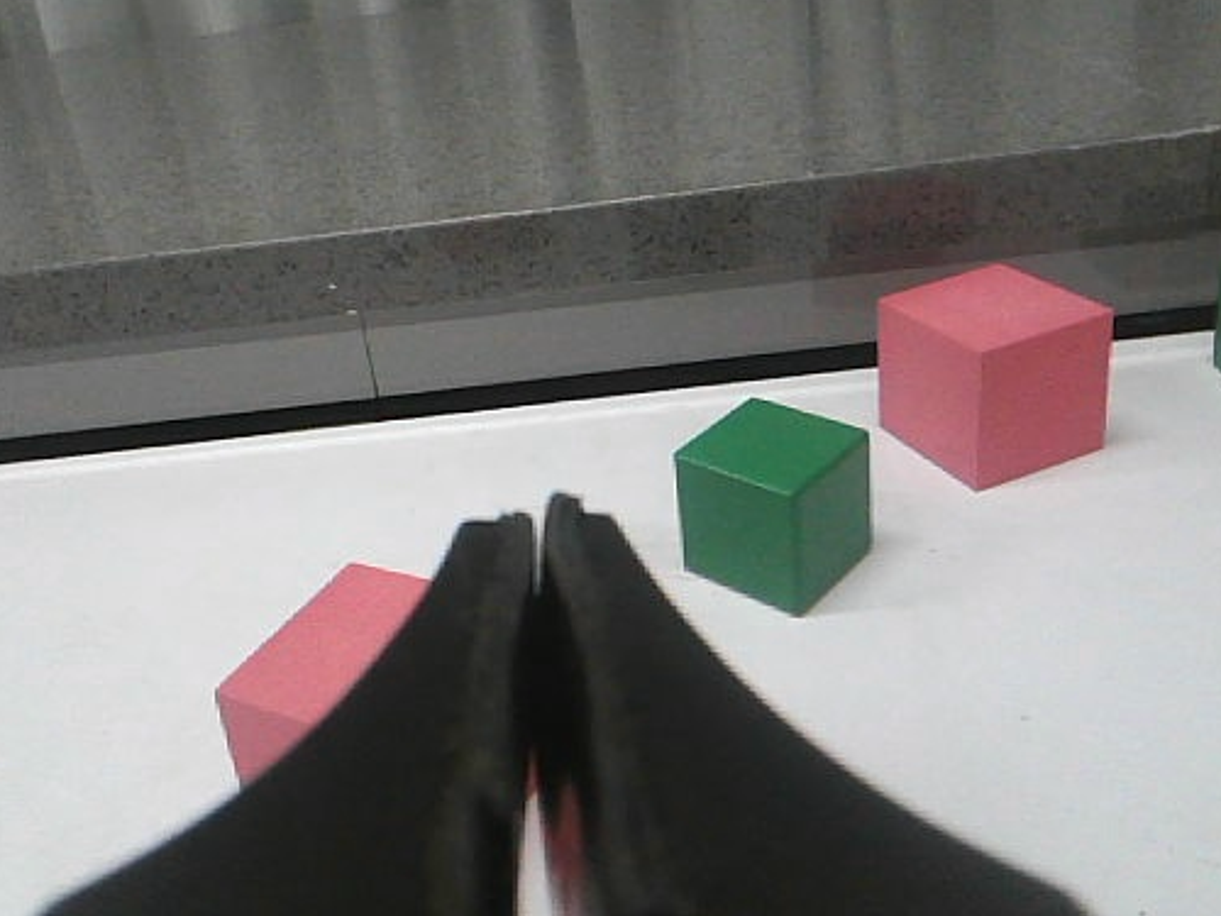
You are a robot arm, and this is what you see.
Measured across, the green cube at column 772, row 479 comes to 7.1 centimetres.
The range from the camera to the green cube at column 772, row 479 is 39.0 centimetres.
